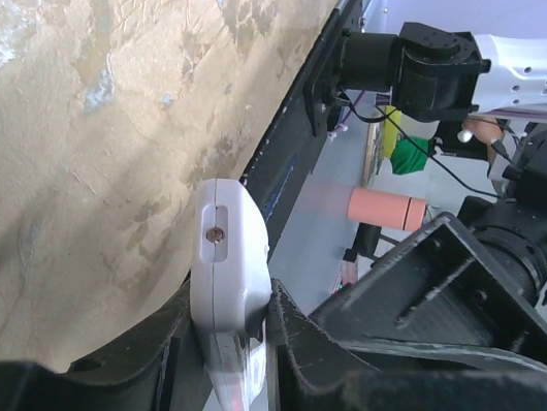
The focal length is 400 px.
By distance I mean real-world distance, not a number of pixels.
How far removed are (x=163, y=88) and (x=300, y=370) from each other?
0.177m

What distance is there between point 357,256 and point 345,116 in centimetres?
38.4

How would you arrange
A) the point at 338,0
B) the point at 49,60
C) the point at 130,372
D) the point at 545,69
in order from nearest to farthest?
the point at 130,372
the point at 49,60
the point at 545,69
the point at 338,0

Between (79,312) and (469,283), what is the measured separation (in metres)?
0.182

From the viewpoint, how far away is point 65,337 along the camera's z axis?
0.176m

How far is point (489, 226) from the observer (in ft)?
0.845

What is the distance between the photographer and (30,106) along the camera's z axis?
5.48 inches

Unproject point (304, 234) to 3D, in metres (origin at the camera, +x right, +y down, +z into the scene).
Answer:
(0.040, 0.038, 0.515)

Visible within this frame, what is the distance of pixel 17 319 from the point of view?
151 mm

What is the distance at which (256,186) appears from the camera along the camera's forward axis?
0.342 meters

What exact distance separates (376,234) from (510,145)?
145.2 centimetres

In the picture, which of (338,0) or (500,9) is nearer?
(338,0)

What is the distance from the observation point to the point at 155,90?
0.201m

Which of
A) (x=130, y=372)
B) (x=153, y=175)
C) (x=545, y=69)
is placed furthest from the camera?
(x=545, y=69)

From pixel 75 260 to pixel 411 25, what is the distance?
0.400 meters

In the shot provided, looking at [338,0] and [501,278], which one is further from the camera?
[338,0]

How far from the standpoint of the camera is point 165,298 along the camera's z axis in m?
0.250

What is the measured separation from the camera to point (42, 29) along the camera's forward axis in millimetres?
138

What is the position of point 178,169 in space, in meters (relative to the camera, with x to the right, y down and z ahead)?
(-0.056, -0.021, 0.234)

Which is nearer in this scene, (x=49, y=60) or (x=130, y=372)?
(x=130, y=372)

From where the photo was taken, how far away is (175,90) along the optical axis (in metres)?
0.216

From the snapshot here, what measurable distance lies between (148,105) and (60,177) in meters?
0.060

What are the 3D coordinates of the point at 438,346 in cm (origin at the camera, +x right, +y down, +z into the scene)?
(6.9, 5.9, 16.8)
